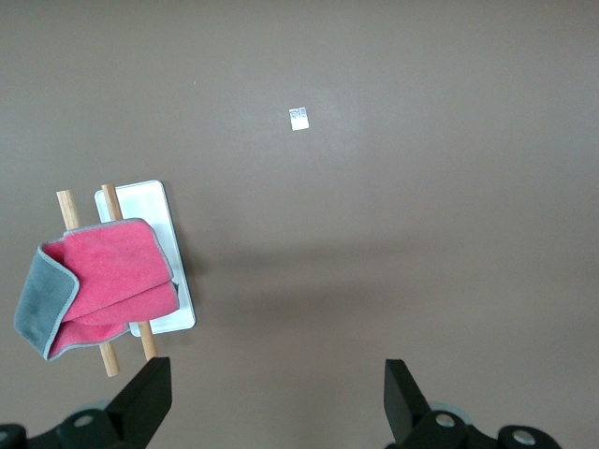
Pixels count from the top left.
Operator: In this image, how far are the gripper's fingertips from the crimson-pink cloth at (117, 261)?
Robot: The crimson-pink cloth is 35.4 centimetres away.
